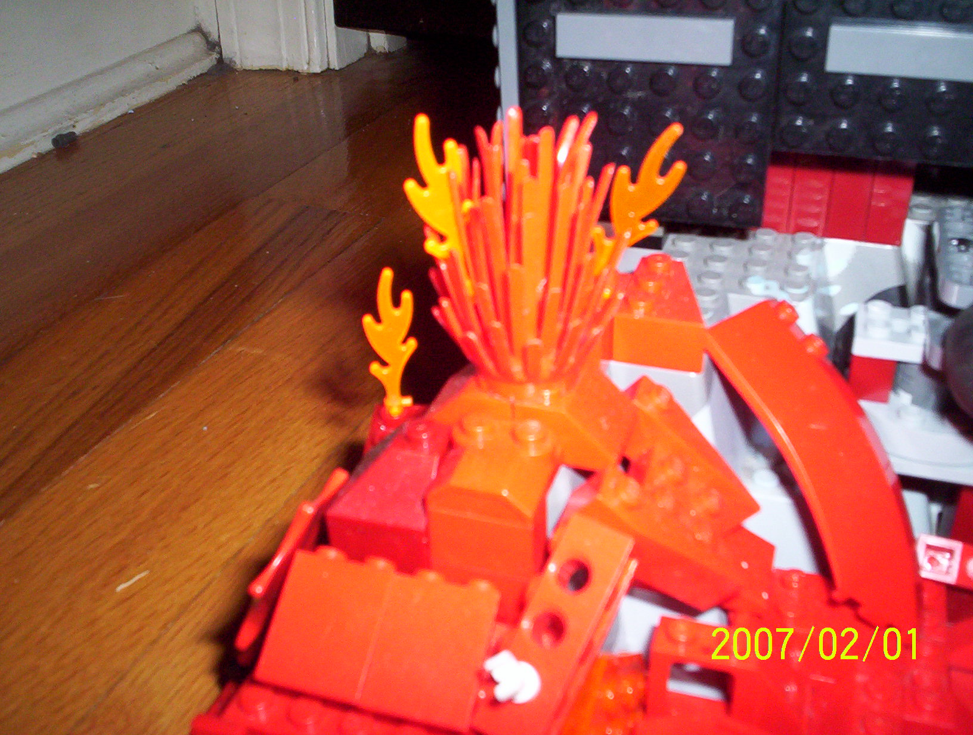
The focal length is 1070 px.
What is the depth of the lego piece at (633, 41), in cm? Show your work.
Edge pixels: (555, 33), (733, 42)
True span ≈ 3.2 cm
Apparent span = √((733 - 555)² + (42 - 33)²) = 178 px
Depth = focal length · true span / apparent span = 1070 · 3.2 / 178 = 19.2 cm
